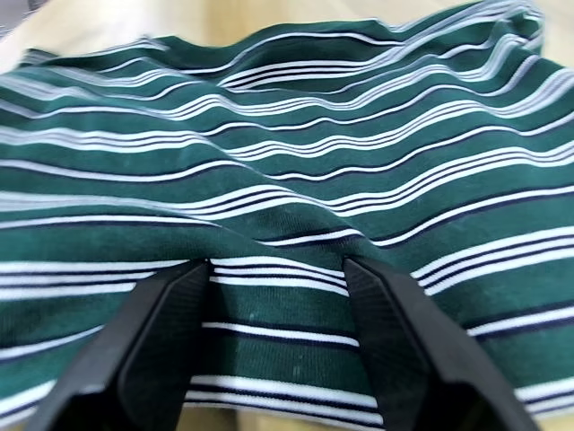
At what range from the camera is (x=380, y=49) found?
0.171 meters

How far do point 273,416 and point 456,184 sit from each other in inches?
4.33

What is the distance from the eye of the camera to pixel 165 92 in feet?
0.510

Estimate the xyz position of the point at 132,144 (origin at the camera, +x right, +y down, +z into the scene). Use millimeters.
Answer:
(-73, -41, 129)

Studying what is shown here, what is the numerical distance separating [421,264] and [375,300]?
0.127ft

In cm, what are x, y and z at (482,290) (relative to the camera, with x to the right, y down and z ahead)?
(6.6, 2.0, 9.3)

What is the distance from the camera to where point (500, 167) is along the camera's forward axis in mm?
112

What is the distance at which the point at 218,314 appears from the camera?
0.296 feet

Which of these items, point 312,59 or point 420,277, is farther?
point 312,59

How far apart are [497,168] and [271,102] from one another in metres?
0.118

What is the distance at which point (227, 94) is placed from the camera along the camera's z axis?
162mm

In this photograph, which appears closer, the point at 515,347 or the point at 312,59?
the point at 515,347

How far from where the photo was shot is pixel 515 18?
0.544 ft

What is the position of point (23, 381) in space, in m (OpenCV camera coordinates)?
(-0.077, 0.044, 0.078)

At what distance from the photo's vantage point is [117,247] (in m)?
0.093

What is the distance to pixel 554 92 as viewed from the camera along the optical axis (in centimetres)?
13.2

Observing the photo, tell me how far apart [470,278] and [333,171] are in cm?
6.8

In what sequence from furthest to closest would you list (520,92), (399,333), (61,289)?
1. (520,92)
2. (61,289)
3. (399,333)

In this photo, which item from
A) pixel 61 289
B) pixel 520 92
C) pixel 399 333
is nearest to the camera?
pixel 399 333

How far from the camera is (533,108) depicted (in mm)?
133

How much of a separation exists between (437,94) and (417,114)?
0.052ft

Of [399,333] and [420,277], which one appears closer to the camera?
[399,333]

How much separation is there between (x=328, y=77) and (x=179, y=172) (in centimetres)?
11.1
